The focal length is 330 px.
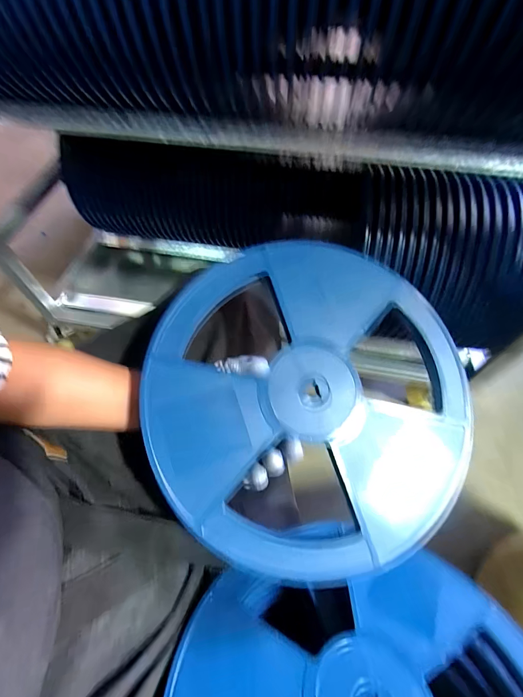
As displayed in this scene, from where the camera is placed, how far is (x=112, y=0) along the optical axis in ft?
1.085

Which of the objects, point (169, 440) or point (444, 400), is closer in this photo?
point (169, 440)

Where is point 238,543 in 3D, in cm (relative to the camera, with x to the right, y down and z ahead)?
(-2.0, 17.2, 29.2)

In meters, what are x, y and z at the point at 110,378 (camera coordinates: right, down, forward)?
(-0.157, 0.031, 0.346)

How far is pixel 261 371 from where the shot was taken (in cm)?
32.7

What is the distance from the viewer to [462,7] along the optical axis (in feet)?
0.904

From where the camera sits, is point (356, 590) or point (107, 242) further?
point (107, 242)

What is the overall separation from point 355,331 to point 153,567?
299 millimetres

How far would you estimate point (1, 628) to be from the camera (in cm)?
19.1

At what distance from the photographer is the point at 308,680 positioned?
0.272 meters

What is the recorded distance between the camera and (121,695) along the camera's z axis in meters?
0.264

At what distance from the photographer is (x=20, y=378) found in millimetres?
310

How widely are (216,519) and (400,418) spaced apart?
200mm

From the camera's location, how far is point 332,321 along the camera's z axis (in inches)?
14.00

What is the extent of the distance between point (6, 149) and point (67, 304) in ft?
2.849

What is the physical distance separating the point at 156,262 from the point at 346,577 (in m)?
0.908

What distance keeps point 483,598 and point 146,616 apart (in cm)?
32.6

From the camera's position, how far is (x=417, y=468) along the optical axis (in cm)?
32.4

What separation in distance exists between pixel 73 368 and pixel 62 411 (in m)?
0.044

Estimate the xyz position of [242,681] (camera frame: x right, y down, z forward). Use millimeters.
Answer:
(-15, 272, 272)

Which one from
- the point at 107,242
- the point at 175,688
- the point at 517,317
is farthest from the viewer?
the point at 107,242

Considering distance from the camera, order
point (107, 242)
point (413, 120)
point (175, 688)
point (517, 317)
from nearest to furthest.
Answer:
point (175, 688) < point (413, 120) < point (517, 317) < point (107, 242)
